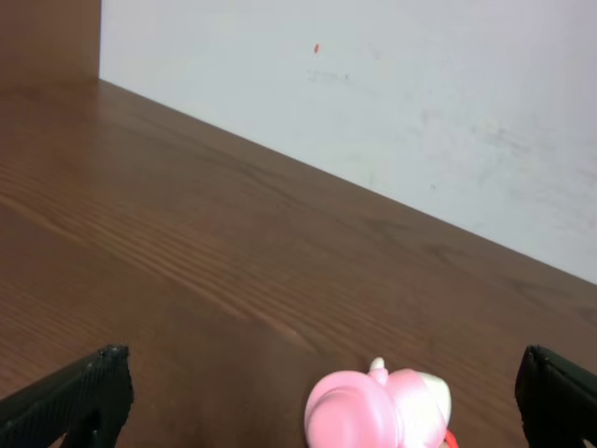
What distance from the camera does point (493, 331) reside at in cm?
41.6

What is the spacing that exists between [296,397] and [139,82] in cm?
60.8

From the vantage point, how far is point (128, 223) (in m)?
0.405

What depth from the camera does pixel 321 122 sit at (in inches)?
24.26

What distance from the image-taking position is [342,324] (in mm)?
368

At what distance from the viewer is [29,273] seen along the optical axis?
0.323 meters

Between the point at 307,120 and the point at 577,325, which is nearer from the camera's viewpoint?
the point at 577,325

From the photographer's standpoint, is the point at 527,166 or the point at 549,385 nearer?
the point at 549,385

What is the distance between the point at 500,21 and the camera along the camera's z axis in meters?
0.485

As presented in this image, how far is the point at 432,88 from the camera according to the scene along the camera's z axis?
0.542 meters

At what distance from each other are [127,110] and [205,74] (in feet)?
0.437

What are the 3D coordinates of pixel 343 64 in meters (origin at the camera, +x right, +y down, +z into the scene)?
(0.065, -0.227, 0.570)

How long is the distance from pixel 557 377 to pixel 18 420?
0.314ft

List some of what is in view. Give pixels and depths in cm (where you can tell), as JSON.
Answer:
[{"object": "pink toy", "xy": [372, 408]}, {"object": "pale wall", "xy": [479, 112], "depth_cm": 53.4}]

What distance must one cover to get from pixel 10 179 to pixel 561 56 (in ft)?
2.083

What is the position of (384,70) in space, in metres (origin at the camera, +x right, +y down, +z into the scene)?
(0.120, -0.213, 0.554)

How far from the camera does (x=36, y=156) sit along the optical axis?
1.513ft

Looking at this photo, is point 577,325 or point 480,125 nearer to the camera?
point 577,325
